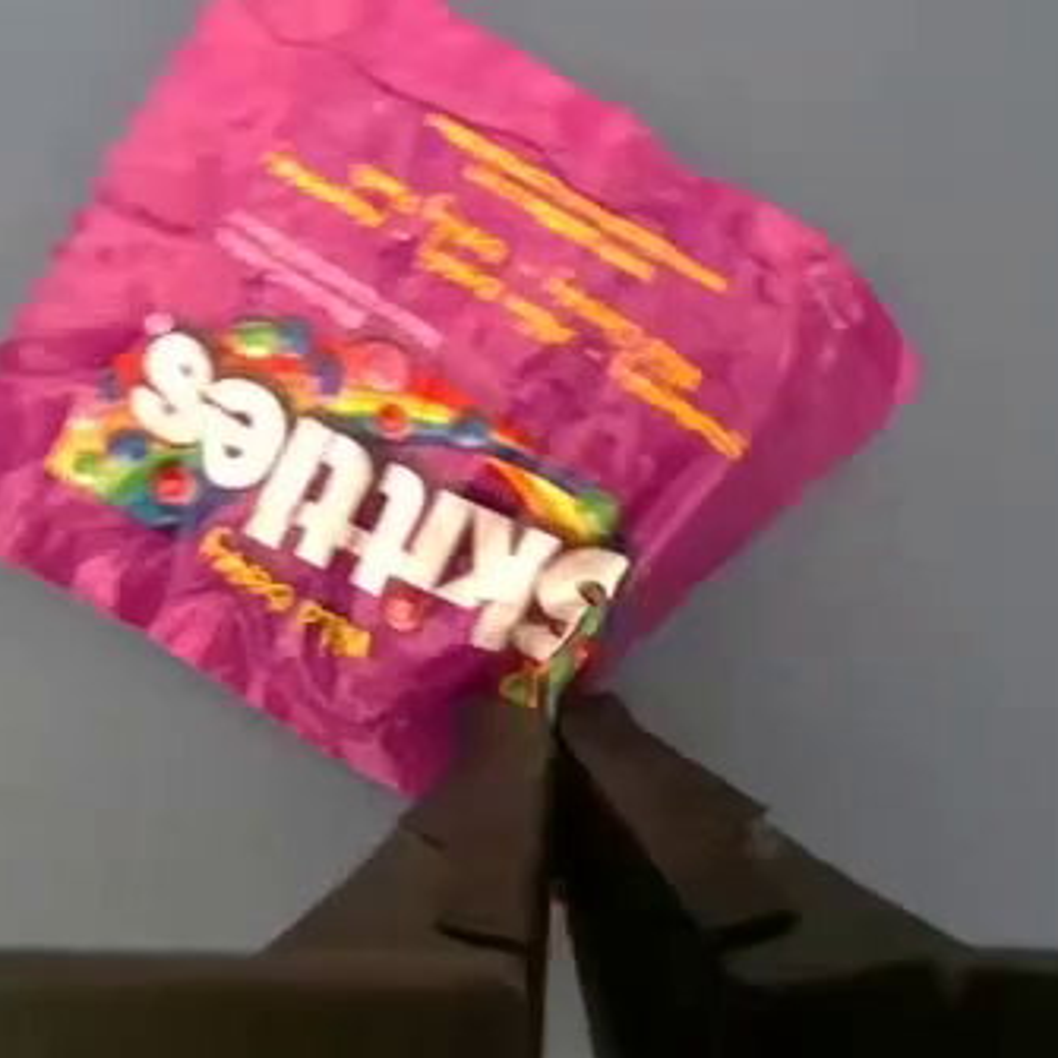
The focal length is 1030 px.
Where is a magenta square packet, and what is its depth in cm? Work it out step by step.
Pixel: (431, 374)
Opposite edges: (90, 202), (709, 571)
Size in the image = √((709 − 90)² + (571 − 202)²) = 721 px
Real size ≈ 7.3 cm
Distance from the camera = focal length × real size / size in the image = 1030 × 7.3 / 721 = 10.4 cm
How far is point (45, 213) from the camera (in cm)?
10.9
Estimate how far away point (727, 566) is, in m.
0.104
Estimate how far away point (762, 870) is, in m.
0.068
